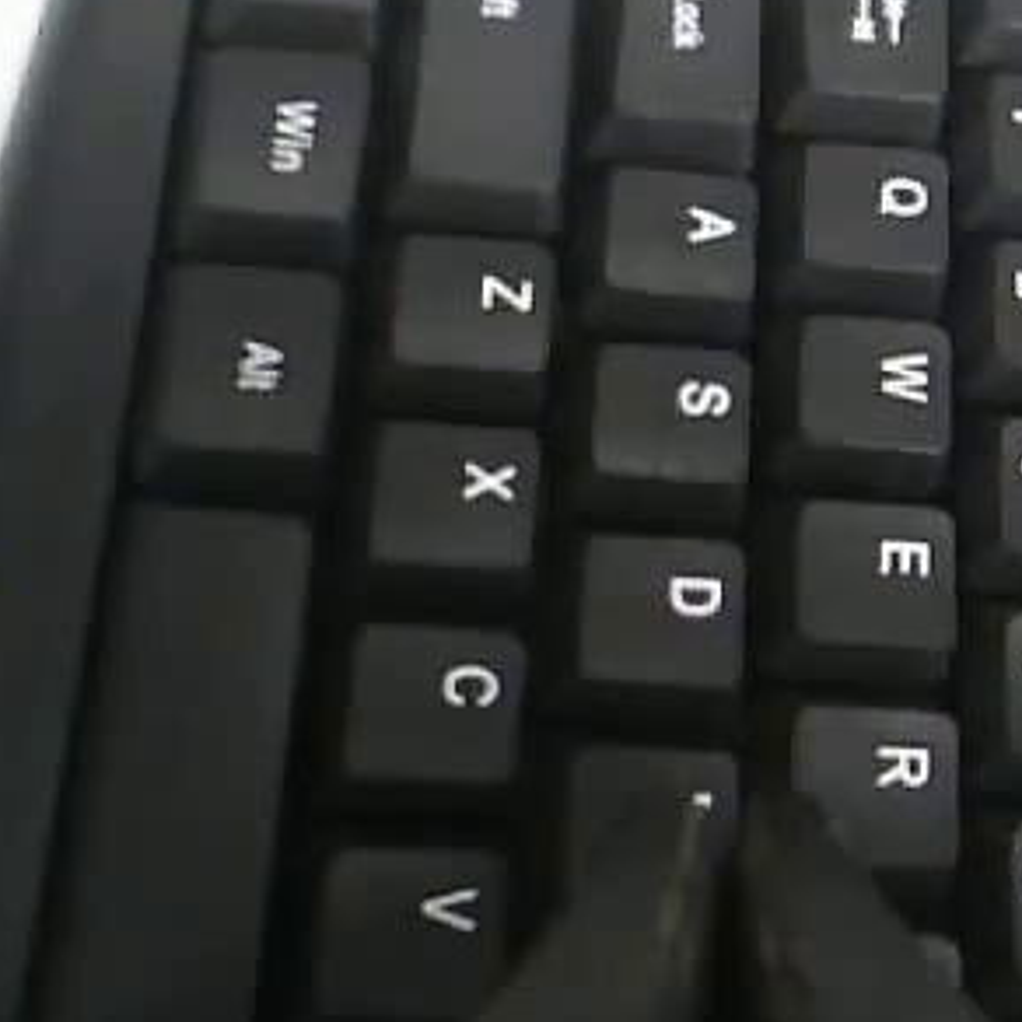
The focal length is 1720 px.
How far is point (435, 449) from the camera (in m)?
0.154
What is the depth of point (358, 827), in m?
0.144
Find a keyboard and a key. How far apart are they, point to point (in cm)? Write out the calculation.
Keyboard: at (600, 330), depth ≈ 16.2 cm
Key: at (278, 120), depth ≈ 16.4 cm
Offset in the image plane ≈ 3.7 cm
Depth offset = 16.4 − 16.2 = 0.2 cm
Straight-line distance = √(offset in the image plane² + depth offset²) = √(3.7² + 0.2²) = 3.7 cm
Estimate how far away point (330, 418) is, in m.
0.154
